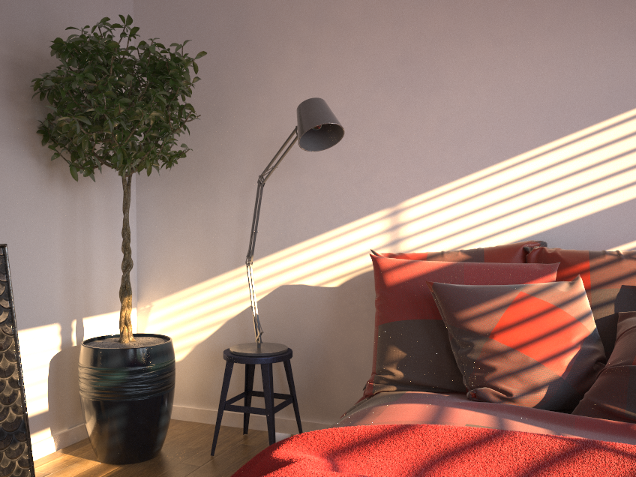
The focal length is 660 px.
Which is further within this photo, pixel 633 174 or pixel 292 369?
pixel 292 369

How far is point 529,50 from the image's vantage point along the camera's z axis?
117 inches

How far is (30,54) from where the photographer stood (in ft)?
10.0

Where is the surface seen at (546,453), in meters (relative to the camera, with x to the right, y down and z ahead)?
(0.49, 0.46, 1.39)

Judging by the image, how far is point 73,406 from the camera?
3.32 metres

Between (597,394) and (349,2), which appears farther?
(349,2)

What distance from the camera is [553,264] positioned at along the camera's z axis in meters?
2.62

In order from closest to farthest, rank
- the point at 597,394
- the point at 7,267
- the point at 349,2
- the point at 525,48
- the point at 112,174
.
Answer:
the point at 597,394 < the point at 7,267 < the point at 525,48 < the point at 349,2 < the point at 112,174

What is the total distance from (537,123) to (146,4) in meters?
2.20

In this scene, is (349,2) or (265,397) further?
(349,2)

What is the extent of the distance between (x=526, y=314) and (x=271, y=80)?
6.06 feet

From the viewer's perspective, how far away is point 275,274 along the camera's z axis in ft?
11.3

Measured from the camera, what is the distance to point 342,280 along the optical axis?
332 centimetres

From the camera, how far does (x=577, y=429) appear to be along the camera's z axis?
1866mm

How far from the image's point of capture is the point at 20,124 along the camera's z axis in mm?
3004

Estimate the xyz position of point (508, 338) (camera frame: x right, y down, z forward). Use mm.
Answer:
(639, 335, 2203)

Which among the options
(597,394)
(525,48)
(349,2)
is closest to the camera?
(597,394)

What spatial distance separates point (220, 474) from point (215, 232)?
1280 mm

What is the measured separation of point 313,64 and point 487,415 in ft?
6.79

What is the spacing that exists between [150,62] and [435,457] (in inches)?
89.9

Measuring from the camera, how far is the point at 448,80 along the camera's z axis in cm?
310

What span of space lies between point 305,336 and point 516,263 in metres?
1.22

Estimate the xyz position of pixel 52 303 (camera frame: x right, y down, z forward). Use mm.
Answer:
(-1268, 310, 3181)
